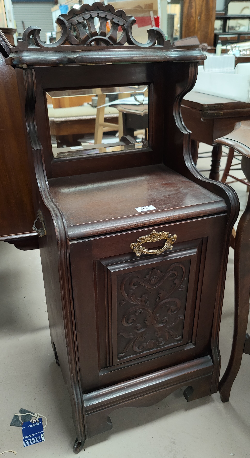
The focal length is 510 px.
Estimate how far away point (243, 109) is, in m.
1.619
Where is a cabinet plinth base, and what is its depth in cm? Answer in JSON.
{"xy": [146, 391], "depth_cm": 132.2}
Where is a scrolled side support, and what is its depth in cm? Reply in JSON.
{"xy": [61, 260], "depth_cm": 109.6}
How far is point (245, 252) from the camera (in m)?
1.241
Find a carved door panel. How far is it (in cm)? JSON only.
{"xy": [144, 300], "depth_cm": 123.9}
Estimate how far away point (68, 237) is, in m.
1.074
